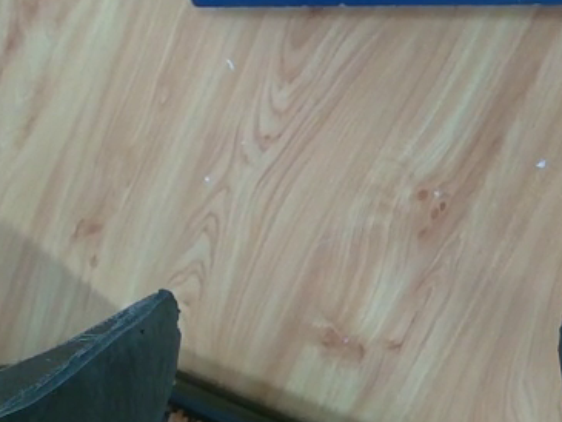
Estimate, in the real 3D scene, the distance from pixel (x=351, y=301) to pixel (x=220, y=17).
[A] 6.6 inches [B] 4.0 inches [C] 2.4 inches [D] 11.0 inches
A
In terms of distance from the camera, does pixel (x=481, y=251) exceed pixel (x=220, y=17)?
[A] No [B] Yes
A
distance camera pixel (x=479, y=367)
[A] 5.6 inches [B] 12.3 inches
B
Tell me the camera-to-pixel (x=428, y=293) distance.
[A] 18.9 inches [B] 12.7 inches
B
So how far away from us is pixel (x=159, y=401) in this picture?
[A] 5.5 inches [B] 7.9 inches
A
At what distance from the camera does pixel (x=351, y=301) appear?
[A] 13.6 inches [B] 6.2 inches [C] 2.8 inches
A
